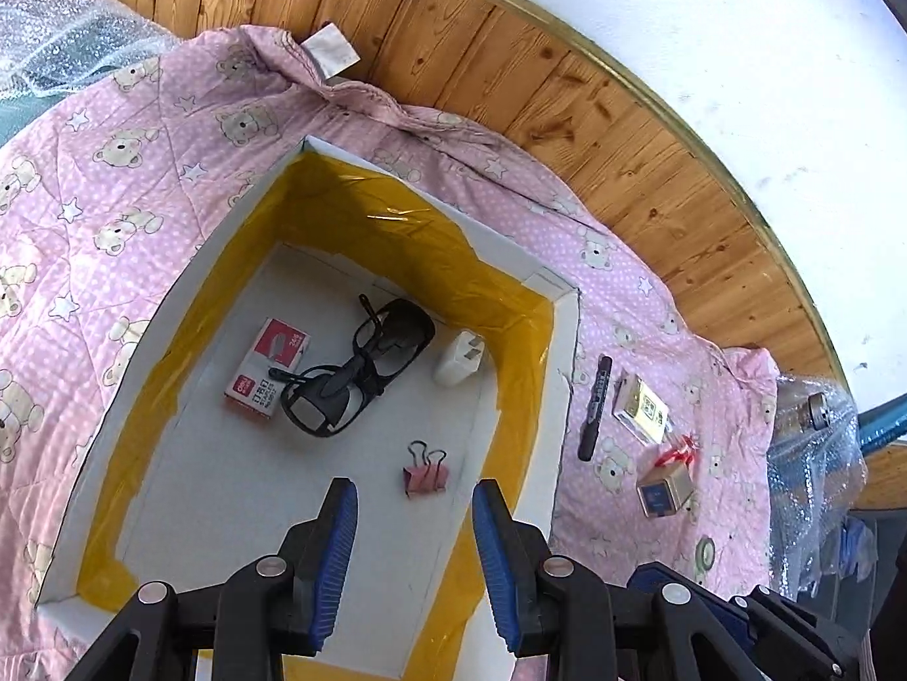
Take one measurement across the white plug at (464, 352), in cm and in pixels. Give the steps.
True span: about 5.0 cm
Edge pixels: (448, 386), (474, 333)
Apparent span = sqrt((474 - 448)^2 + (386 - 333)^2) = 59 px
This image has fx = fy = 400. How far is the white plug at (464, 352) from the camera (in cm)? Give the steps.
Distance = focal length * true span / apparent span = 400 * 5.0 / 59 = 33.9 cm
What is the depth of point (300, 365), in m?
0.297
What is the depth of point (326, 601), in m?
0.075
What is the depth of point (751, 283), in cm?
43.8
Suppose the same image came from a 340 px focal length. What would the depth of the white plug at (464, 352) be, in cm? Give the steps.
Distance = focal length * true span / apparent span = 340 * 5.0 / 59 = 28.8 cm
